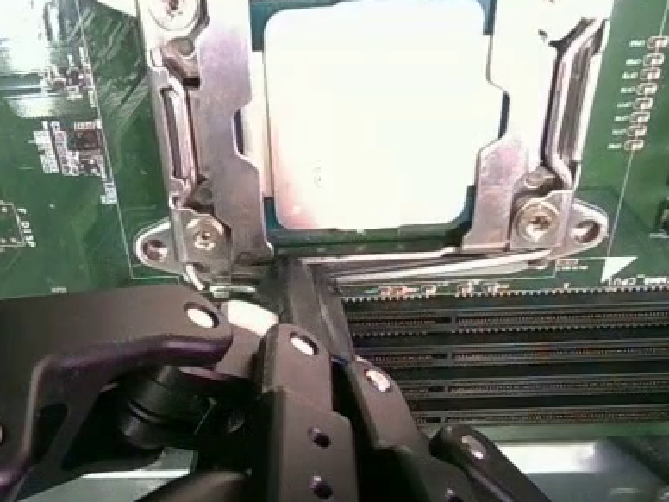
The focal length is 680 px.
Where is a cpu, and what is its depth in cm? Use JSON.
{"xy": [375, 107], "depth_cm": 12.8}
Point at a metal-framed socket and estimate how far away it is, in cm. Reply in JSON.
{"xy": [190, 187], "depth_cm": 14.2}
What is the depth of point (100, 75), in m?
0.135
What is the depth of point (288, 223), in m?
0.143
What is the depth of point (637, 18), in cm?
12.4
